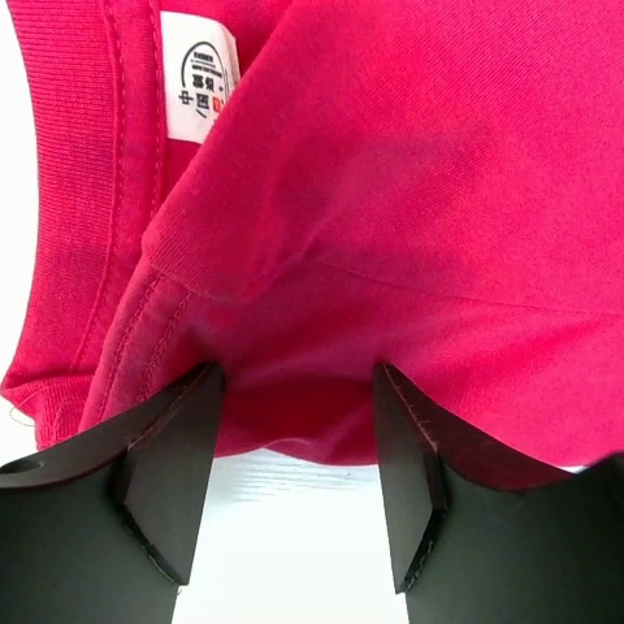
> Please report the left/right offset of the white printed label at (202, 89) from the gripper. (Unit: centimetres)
Left 1.7cm.
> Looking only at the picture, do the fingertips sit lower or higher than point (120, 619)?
Higher.
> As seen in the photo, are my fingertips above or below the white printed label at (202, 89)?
Below.
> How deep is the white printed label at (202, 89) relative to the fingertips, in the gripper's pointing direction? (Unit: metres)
0.020m.
